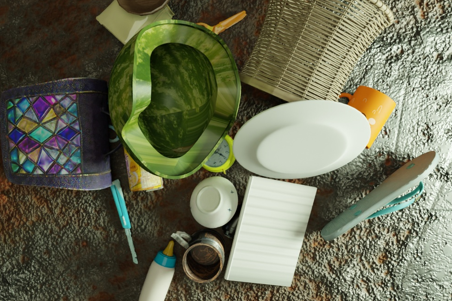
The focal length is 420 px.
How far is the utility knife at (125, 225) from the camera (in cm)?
87.8
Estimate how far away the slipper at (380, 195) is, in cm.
80.4
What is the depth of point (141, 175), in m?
0.811
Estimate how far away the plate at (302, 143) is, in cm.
75.7
